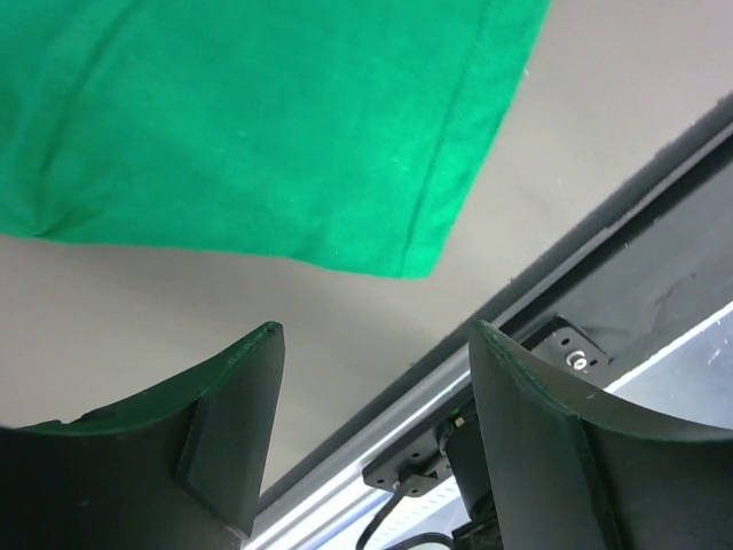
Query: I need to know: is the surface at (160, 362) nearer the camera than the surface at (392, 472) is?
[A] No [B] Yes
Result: [B] Yes
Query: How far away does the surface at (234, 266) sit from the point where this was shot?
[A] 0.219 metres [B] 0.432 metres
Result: [A] 0.219 metres
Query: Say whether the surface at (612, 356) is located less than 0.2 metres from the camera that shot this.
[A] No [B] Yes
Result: [A] No
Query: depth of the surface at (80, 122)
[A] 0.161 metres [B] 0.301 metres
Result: [A] 0.161 metres
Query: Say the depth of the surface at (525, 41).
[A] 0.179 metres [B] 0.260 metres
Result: [A] 0.179 metres
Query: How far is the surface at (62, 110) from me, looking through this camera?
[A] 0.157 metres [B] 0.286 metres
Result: [A] 0.157 metres
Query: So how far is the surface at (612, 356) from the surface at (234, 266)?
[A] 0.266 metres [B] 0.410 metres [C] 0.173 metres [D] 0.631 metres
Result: [A] 0.266 metres
